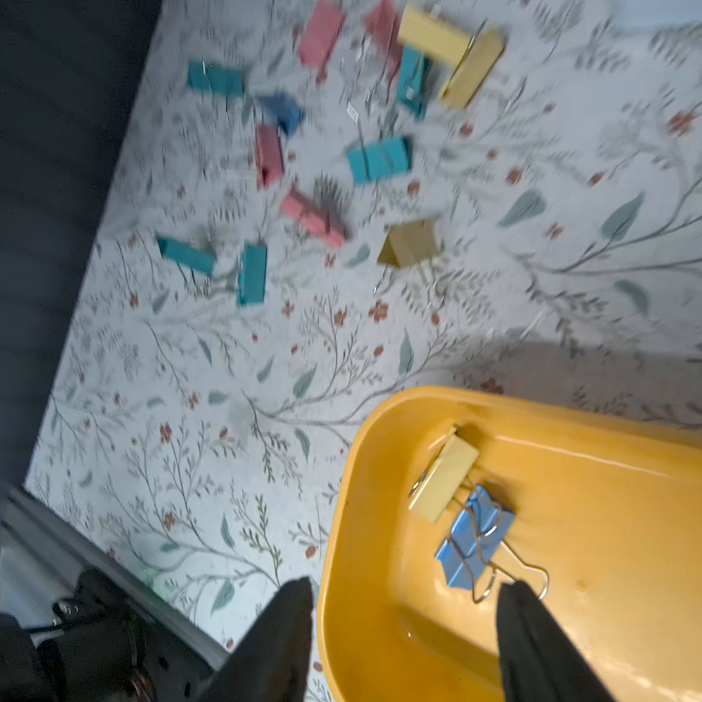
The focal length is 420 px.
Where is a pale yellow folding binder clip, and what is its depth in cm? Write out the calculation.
Position in the image: (444, 476)
Opposite edges: (419, 515), (465, 441)
Size in the image = √((465 − 419)² + (515 − 441)²) = 87 px
Real size ≈ 5.0 cm
Depth = focal length × real size ÷ size in the image = 420 × 5.0 ÷ 87 = 24.1 cm
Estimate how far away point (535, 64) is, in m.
0.297
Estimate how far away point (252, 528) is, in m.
0.342
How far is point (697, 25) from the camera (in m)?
0.249
